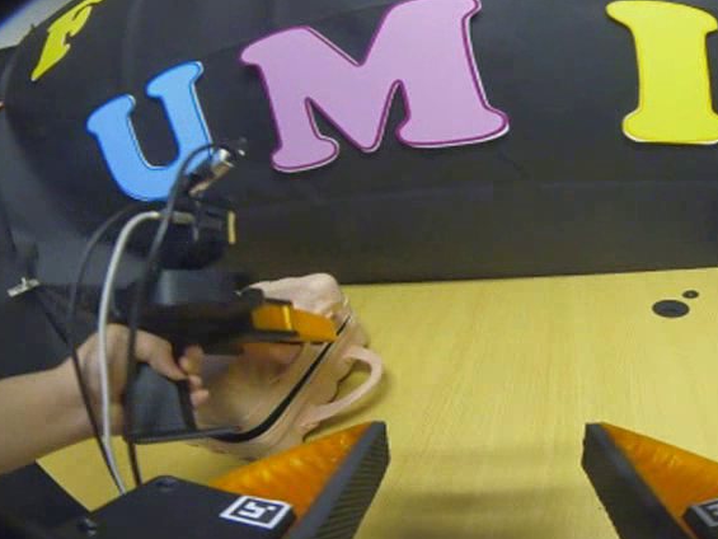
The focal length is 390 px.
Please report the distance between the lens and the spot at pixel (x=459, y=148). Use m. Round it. 0.51
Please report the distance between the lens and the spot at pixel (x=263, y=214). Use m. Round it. 0.71
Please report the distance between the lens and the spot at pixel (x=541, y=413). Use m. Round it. 0.34
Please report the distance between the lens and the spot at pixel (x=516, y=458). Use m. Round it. 0.30
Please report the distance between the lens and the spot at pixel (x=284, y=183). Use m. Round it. 0.65
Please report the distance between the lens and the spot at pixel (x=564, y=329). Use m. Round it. 0.46
